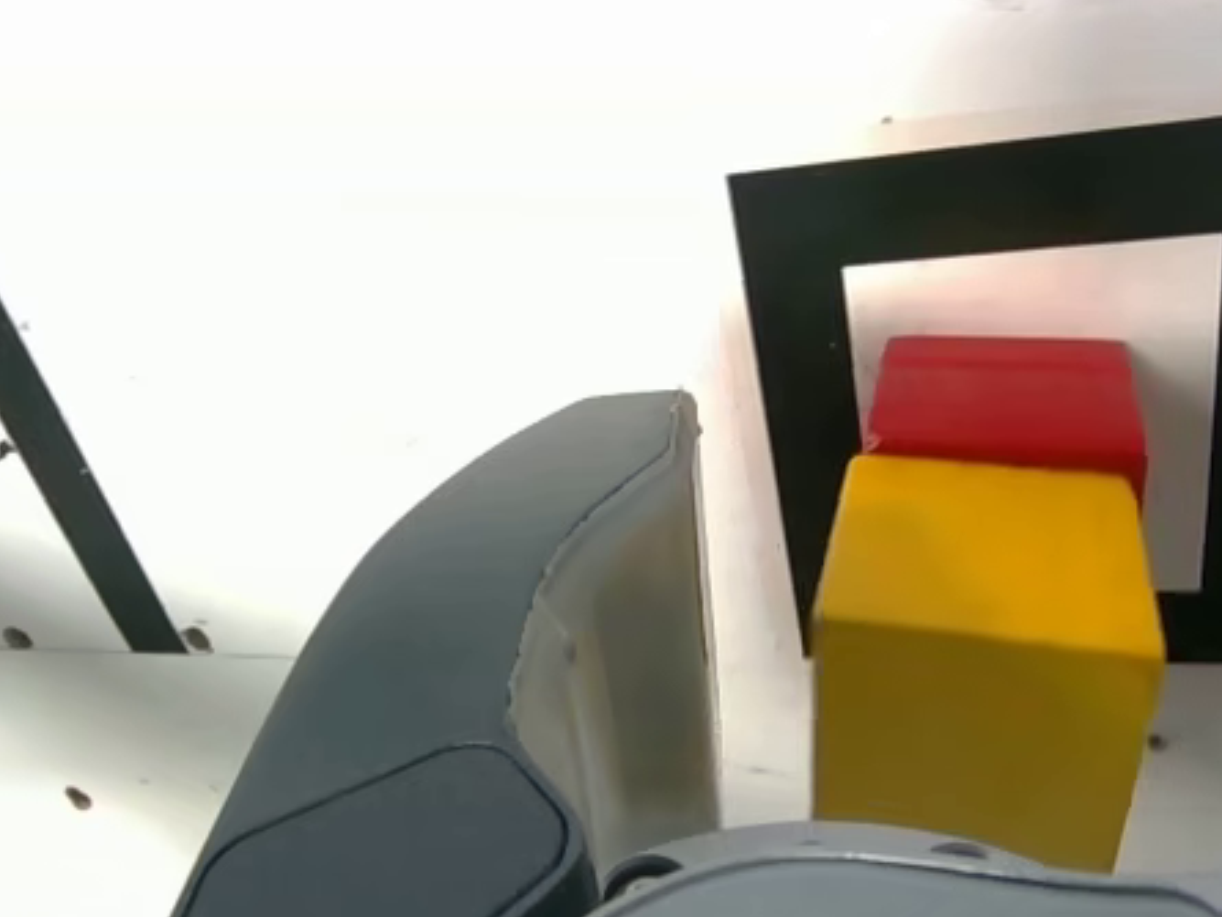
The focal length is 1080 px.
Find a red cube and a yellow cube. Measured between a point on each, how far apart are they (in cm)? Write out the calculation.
Red cube: pixel (957, 396), depth: about 16.8 cm
Yellow cube: pixel (987, 630), depth: about 12.6 cm
Difference across the image: about 3.2 cm
Depth difference = 16.8 - 12.6 = 4.2 cm
Distance = sqrt(difference across the image^2 + depth difference^2) = sqrt(3.2^2 + 4.2^2) = 5.3 cm
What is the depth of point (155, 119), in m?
0.206
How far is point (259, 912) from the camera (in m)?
0.066
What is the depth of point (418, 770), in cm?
7.3
